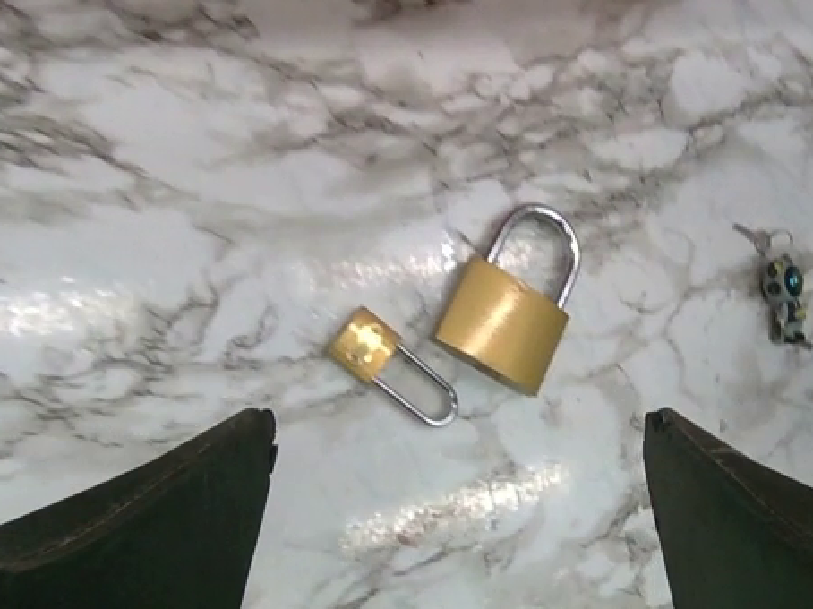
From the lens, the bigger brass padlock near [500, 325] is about 36.7 centimetres away.
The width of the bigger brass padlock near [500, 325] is 6.3 centimetres.
